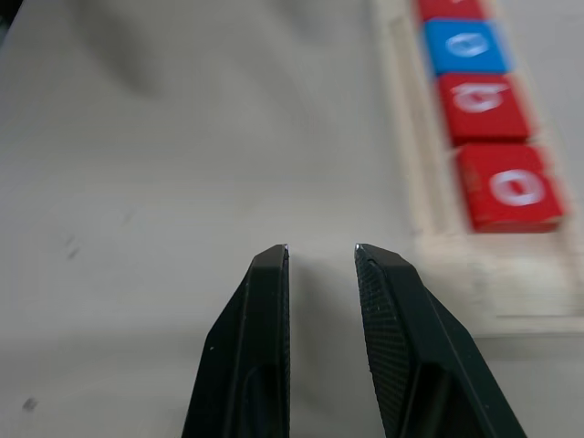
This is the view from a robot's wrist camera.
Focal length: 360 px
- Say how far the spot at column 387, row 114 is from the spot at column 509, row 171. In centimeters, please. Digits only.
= 4.9
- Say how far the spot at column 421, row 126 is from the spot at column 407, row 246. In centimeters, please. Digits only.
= 4.9
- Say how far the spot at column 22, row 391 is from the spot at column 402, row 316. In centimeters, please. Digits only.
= 10.5
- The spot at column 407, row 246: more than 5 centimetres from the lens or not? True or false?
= true
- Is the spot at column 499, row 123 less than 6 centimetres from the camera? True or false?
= false
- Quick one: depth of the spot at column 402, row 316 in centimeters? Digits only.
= 6.5
